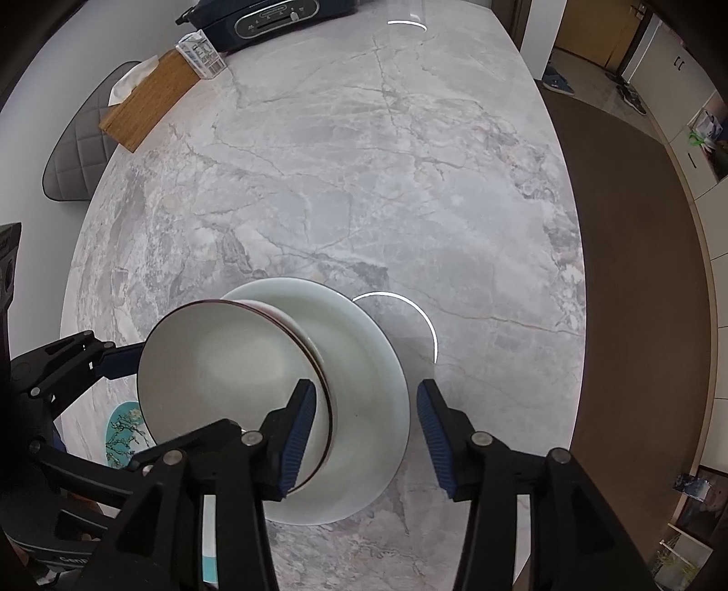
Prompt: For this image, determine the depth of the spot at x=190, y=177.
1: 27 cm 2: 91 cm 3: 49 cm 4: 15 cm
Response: 1

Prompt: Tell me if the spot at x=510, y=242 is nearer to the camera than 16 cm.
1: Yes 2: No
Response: 2

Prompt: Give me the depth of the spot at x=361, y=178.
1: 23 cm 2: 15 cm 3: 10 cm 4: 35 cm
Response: 1

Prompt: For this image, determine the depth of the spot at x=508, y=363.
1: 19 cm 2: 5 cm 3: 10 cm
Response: 1

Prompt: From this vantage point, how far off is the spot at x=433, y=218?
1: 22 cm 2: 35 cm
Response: 1

